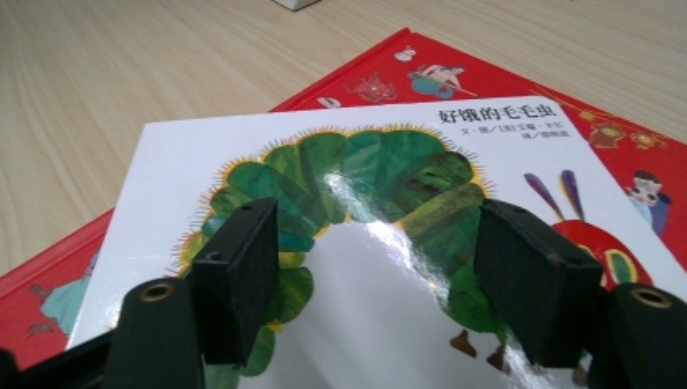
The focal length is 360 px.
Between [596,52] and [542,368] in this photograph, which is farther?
[596,52]

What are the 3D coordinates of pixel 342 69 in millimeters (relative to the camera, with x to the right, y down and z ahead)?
(0, -69, 195)

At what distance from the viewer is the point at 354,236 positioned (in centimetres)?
11.5

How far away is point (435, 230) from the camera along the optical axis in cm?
11.3

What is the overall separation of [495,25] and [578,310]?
23.5 centimetres

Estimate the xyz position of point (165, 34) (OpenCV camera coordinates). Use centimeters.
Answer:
(-12.4, -11.1, 24.4)

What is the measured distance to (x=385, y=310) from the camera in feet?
0.33

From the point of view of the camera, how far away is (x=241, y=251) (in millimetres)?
67

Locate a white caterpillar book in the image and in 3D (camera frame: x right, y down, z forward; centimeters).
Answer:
(365, 163), at (0.8, -1.2, 13.3)

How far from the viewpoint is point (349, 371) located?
3.58 inches

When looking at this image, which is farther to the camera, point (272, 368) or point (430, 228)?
point (430, 228)

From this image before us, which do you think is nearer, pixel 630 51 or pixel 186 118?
pixel 186 118

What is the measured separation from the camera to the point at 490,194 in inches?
4.81

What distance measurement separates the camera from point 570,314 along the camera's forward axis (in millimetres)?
61

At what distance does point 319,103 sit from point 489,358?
13.3cm

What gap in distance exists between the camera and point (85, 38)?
0.803 feet

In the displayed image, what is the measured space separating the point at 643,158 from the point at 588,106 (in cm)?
3.6

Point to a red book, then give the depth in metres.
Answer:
(487,74), 0.189 metres

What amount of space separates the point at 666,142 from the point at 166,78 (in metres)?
0.26
